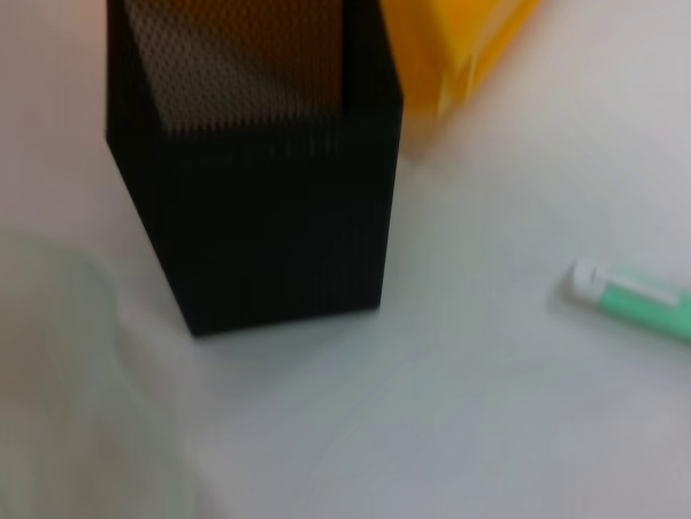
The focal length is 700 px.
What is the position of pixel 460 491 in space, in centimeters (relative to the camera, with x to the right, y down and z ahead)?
(3.8, 7.8, 23.7)

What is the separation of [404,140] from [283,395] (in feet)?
0.407

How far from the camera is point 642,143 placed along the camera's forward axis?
30.6 cm

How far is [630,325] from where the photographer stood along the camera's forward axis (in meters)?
0.266

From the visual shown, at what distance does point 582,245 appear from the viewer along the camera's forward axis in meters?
0.282

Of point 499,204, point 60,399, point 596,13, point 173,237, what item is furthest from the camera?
point 596,13

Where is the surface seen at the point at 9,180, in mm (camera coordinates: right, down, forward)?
(-140, -33, 292)

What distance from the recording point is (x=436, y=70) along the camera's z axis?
24.6 cm

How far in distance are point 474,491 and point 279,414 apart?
7.1cm

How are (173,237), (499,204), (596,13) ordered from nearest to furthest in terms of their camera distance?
(173,237)
(499,204)
(596,13)

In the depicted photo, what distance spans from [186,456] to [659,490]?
159 millimetres

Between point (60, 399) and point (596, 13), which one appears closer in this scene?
point (60, 399)

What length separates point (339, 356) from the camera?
0.849 ft

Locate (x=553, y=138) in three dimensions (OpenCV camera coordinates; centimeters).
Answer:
(9.0, -5.2, 30.7)

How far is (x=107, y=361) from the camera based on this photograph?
223 millimetres

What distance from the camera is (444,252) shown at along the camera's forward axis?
280 mm

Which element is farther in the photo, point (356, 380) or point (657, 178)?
point (657, 178)

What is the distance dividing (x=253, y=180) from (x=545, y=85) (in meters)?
0.187

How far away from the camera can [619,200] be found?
0.292 m

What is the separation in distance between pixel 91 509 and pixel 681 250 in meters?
0.236

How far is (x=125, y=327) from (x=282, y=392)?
0.212 feet

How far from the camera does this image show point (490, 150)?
0.997 ft

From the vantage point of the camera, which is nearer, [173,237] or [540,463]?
[173,237]
